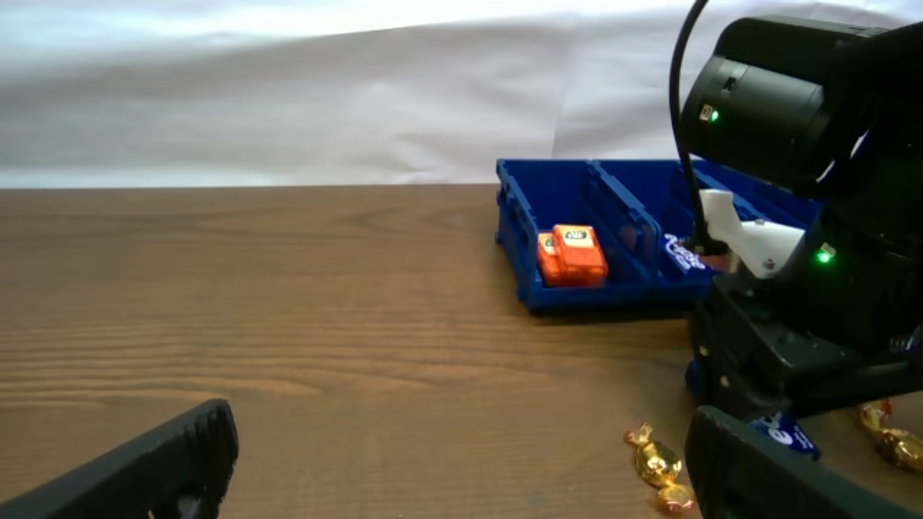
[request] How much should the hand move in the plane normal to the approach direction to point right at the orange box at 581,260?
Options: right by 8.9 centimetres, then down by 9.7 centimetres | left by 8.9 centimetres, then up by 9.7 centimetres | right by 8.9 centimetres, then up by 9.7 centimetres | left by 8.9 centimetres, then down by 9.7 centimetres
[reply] right by 8.9 centimetres, then down by 9.7 centimetres
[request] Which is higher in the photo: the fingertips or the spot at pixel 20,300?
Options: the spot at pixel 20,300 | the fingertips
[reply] the spot at pixel 20,300
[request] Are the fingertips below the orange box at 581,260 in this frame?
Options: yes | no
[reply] yes
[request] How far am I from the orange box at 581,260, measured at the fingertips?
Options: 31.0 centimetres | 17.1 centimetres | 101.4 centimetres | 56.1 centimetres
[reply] 31.0 centimetres
